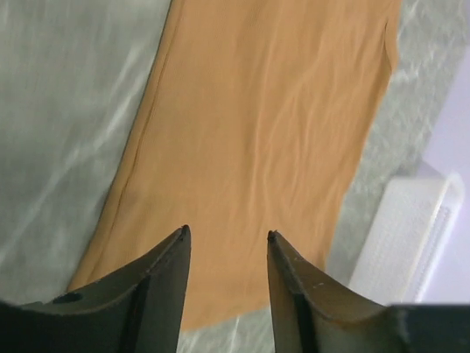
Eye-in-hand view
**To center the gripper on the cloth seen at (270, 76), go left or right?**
For alignment with the cloth seen at (270, 76), the direction of travel is right.

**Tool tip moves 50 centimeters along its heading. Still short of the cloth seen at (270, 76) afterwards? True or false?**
false

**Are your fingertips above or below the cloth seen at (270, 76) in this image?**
The fingertips appear below the cloth seen at (270, 76) in the image.

